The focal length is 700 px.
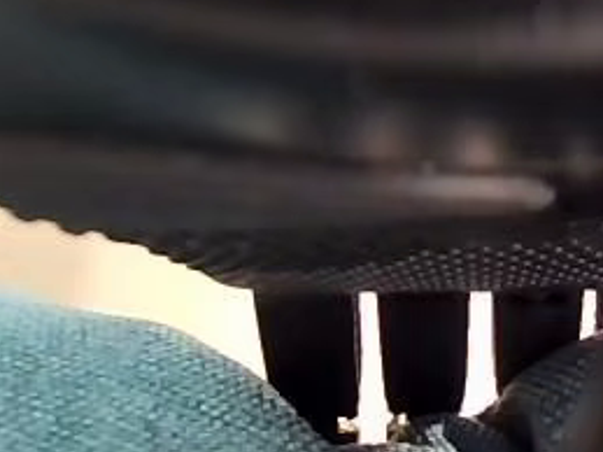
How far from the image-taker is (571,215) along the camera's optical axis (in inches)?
2.80

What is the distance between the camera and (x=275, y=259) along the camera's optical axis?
0.09 m

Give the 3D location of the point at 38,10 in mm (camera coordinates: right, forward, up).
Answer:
(-17, 59, 14)

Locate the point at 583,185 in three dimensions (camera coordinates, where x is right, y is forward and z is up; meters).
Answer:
(0.026, 0.064, 0.004)

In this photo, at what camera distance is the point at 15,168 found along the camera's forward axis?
2.82 inches

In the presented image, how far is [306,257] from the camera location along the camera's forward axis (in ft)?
0.28

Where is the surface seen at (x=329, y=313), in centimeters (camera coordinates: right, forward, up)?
(0.4, 11.5, -1.4)

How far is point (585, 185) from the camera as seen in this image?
0.06m

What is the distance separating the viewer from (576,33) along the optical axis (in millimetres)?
51

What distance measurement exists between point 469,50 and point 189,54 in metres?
0.02

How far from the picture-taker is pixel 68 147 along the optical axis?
0.220ft

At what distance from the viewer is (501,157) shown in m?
0.06

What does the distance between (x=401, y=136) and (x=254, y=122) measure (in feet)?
0.04

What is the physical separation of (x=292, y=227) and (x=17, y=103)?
2.3cm

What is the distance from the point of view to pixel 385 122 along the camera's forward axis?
5.9cm
